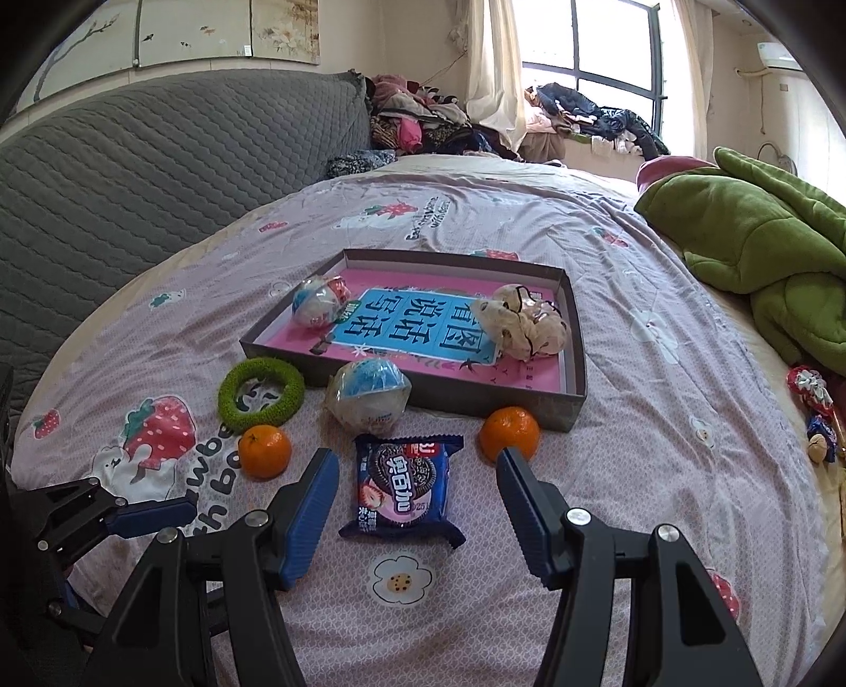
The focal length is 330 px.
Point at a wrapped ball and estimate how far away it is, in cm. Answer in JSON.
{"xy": [368, 393], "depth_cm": 18.5}
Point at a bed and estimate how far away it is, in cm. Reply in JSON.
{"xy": [660, 381], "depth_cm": 24.4}
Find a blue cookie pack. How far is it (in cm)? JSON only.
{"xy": [403, 483], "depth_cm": 17.2}
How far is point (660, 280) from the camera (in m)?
0.401
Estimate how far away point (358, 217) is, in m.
0.603
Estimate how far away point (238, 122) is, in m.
0.698
